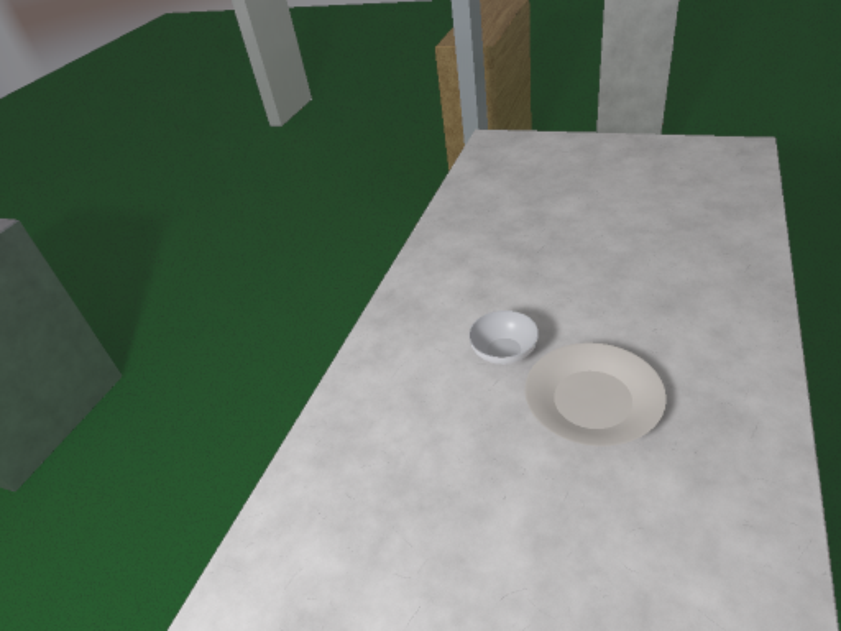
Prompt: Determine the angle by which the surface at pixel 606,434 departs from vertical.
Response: approx. 67 deg

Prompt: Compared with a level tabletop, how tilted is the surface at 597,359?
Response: approx. 25 deg

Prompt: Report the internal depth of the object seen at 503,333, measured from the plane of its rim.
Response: approx. 3.3 centimetres

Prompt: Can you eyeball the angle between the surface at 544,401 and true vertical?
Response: approx. 65 deg

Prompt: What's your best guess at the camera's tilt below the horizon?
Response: approx. 41 deg

